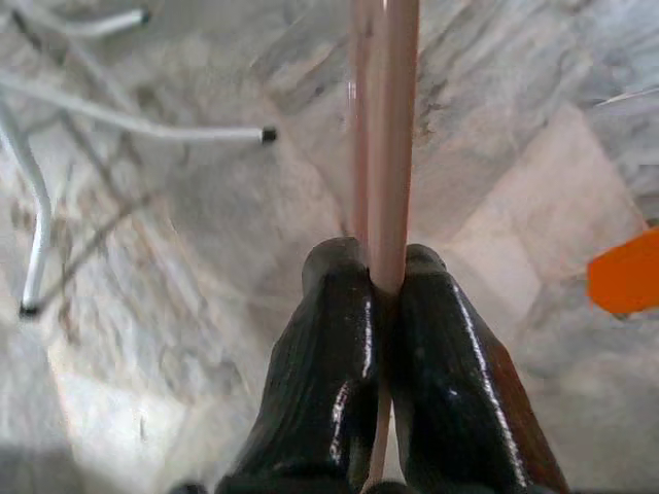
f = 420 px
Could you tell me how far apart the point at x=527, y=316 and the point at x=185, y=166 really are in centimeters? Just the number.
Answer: 72.8
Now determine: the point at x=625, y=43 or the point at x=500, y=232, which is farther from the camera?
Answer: point at x=625, y=43
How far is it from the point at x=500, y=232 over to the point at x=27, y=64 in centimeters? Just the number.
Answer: 123.8
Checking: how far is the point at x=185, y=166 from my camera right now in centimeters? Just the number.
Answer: 90.3
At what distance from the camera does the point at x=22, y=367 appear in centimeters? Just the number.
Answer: 80.1
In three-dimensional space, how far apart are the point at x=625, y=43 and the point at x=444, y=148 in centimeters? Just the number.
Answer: 45.3
